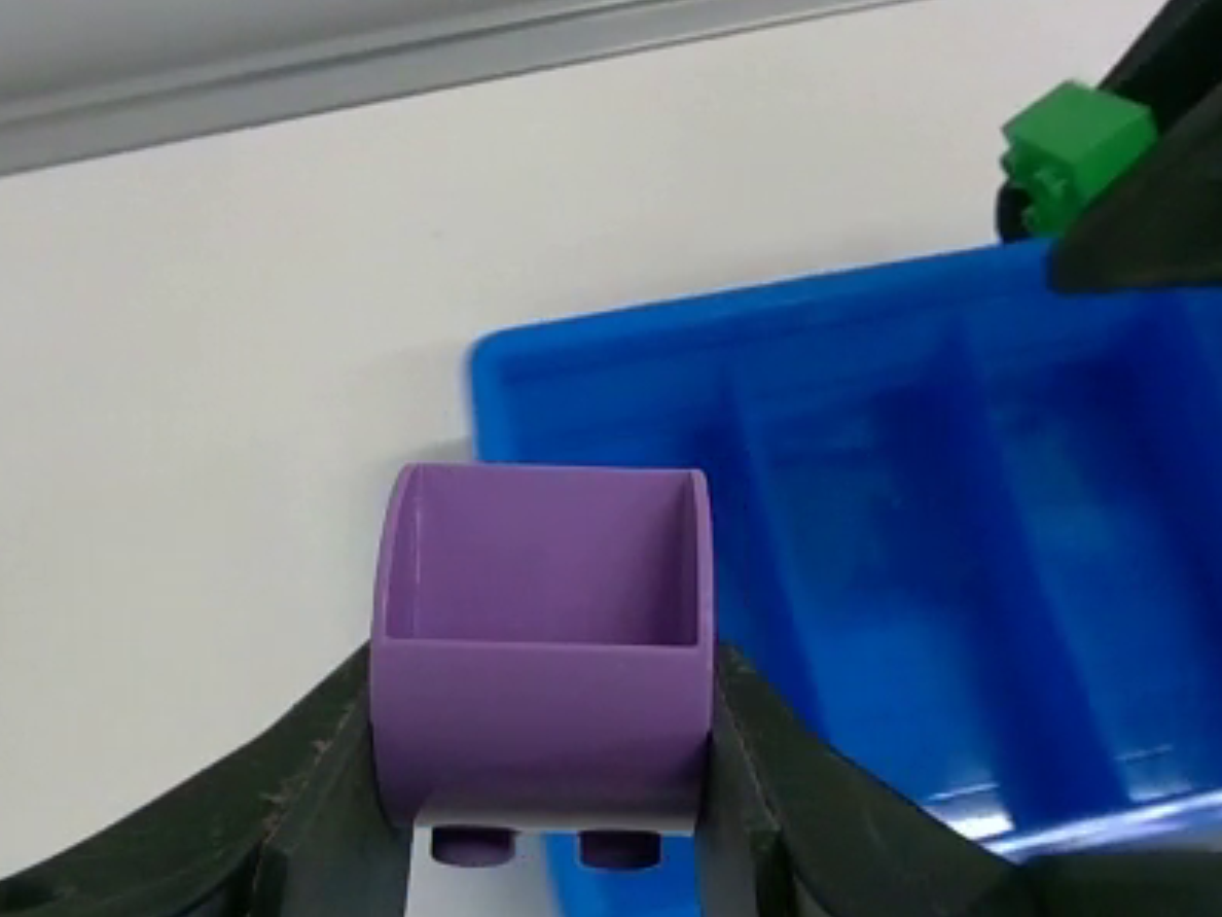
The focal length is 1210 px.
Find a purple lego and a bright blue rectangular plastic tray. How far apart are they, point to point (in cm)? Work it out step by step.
Purple lego: at (544, 594), depth ~ 12.6 cm
Bright blue rectangular plastic tray: at (1010, 507), depth ~ 42.2 cm
Difference across the image ~ 14.8 cm
Depth difference = 42.2 - 12.6 = 29.6 cm
Distance = sqrt(difference across the image**2 + depth difference**2) = sqrt(14.8**2 + 29.6**2) = 33.1 cm
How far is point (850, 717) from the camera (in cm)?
42.8
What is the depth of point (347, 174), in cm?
52.5
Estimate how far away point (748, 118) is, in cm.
53.4
